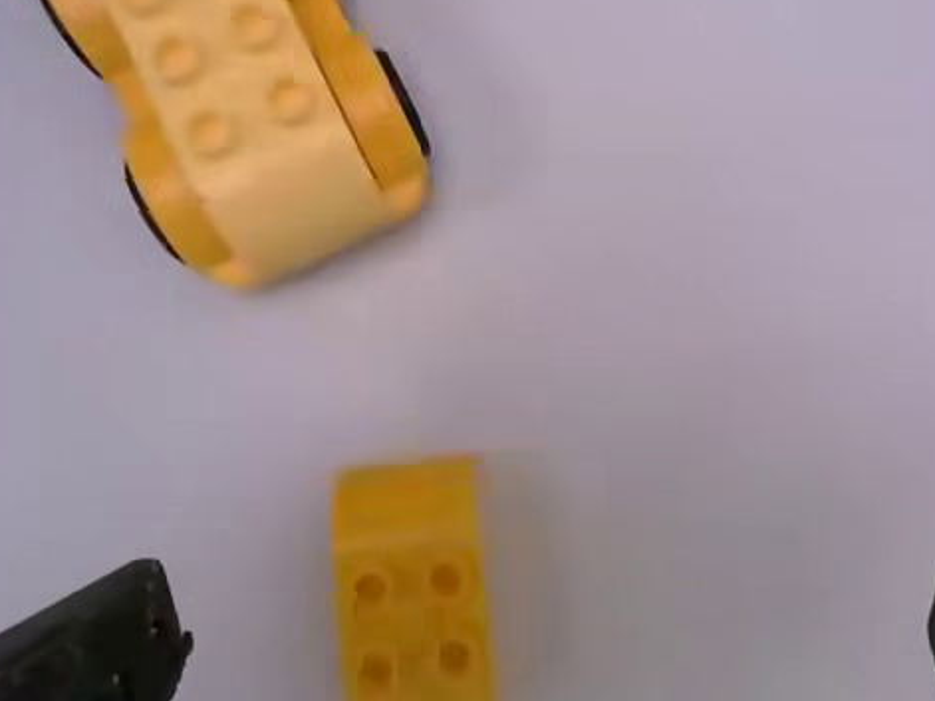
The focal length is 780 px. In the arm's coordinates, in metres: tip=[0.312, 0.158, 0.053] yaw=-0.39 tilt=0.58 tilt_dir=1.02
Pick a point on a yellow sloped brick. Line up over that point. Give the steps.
Yellow sloped brick: at (413, 604)
Going straight down, the gripper lands at: (516, 508)
Error right in the picture ≈ -0.022 m
Error up in the picture ≈ -0.017 m
Picture right, in the arm's axes = (cos(yaw), sin(yaw)) = (cos(-0.39), sin(-0.39)) = (0.925, -0.380)
Picture up, in the arm's axes = (-sin(yaw), cos(yaw)) = (0.380, 0.925)
Move = error right × picture right + error up × picture up = -0.022 × (0.925, -0.380) + (-0.017) × (0.380, 0.925) = (-0.027, -0.007) m
New position = tip + move = (0.312, 0.158) + (-0.027, -0.007) = (0.285, 0.151) m
Length of the move = √((-0.027)² + (-0.007)²) = 0.028 m
Lined up before moving (within 0.02 m)? 0.028 ≥ 0.02, so no
